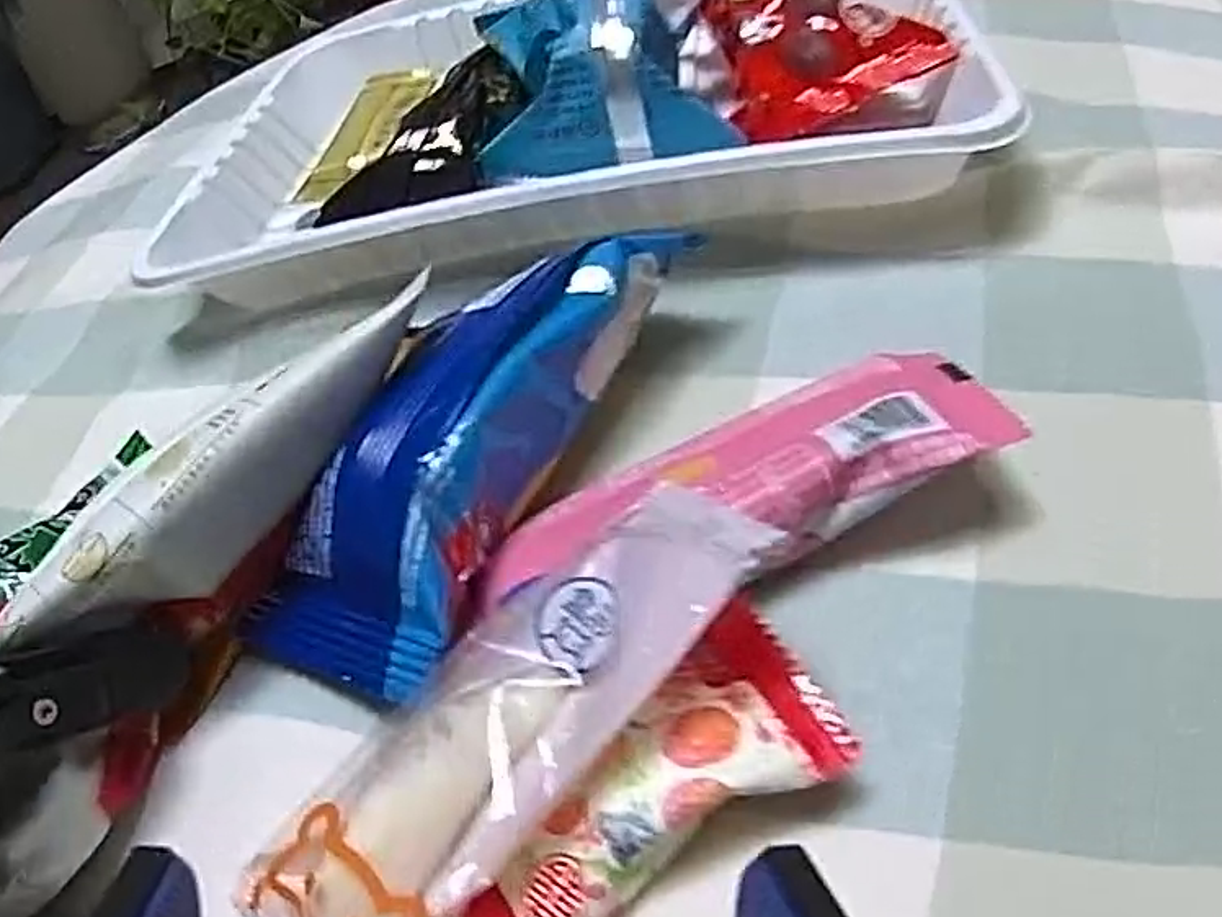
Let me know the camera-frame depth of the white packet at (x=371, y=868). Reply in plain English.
The distance from the camera to the white packet at (x=371, y=868) comes out to 6.3 inches.
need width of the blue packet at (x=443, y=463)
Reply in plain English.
The true width of the blue packet at (x=443, y=463) is 1.5 inches.
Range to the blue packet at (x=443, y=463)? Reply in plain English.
The photo places the blue packet at (x=443, y=463) at a depth of 7.7 inches.
